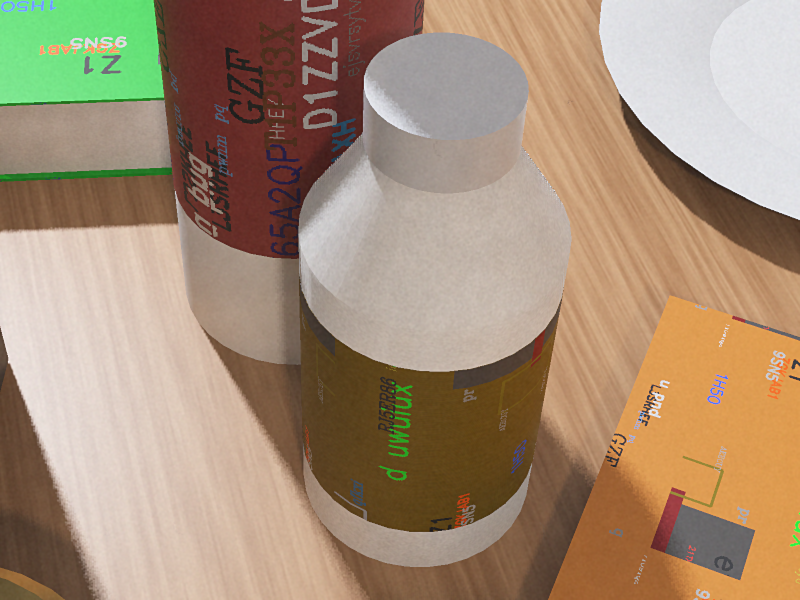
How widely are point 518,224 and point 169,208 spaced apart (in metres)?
0.163

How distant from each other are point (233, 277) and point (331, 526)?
0.214 ft

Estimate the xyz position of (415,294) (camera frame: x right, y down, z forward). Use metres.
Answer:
(0.003, -0.001, 0.273)

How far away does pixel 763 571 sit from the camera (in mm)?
323

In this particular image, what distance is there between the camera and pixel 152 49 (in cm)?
41.2

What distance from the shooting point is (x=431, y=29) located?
18.49 inches

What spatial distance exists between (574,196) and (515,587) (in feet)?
0.430

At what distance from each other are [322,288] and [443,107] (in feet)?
0.147

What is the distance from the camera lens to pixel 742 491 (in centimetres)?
33.7

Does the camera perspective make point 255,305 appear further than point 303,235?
Yes

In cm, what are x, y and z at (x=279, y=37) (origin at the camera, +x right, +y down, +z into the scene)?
(-2.4, -5.3, 29.7)

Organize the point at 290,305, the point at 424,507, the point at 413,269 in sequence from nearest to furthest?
the point at 413,269, the point at 424,507, the point at 290,305

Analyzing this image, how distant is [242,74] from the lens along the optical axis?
30.6 centimetres

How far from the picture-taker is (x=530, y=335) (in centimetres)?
28.7

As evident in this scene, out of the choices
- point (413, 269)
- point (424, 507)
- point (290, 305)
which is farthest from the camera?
point (290, 305)

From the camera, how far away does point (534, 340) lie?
290mm

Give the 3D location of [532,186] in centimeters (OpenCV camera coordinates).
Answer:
(2.5, -2.2, 27.9)

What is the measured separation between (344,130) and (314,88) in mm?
15

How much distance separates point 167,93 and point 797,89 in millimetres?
213

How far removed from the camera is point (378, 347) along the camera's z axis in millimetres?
282

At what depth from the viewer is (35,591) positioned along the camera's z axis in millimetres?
291

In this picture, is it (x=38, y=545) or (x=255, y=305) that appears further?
(x=255, y=305)

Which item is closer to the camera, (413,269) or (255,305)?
(413,269)
